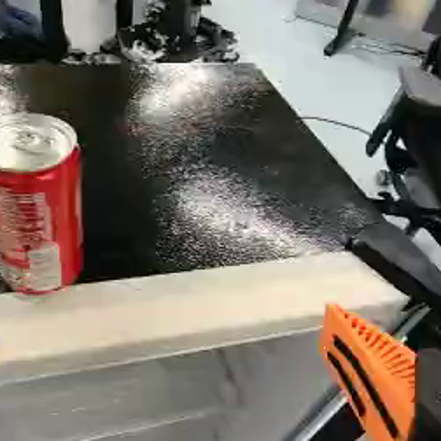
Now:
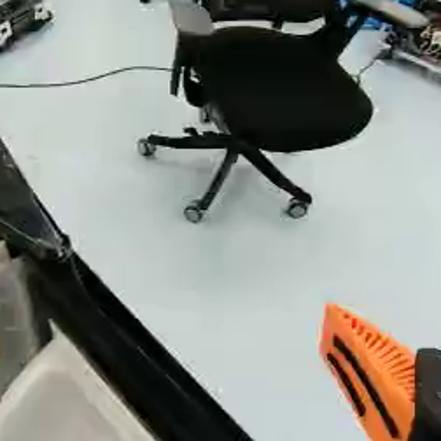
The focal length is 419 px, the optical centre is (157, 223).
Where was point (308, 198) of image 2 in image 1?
out of view
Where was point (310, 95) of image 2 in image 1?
out of view
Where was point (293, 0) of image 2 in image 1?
out of view
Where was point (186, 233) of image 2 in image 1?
hidden
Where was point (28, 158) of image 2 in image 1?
hidden
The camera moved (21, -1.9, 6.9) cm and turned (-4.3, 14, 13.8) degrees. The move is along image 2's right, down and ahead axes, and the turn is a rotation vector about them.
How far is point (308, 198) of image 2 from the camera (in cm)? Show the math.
Same point in image 1: out of view, so can't triangulate
Depth ≈ 145.4 cm
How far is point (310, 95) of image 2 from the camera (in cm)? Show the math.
Same point in image 1: out of view, so can't triangulate
Depth ≈ 115.7 cm
